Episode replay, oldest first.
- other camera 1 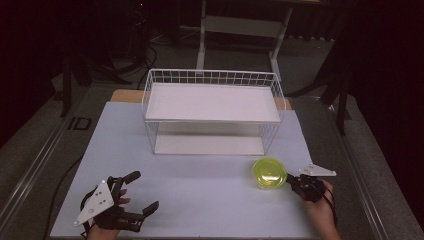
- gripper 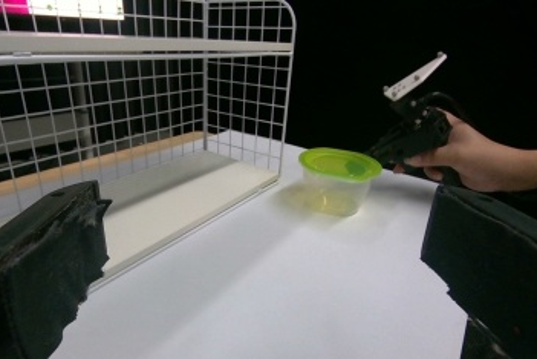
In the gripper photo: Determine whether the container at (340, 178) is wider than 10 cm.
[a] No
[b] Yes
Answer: [a] No
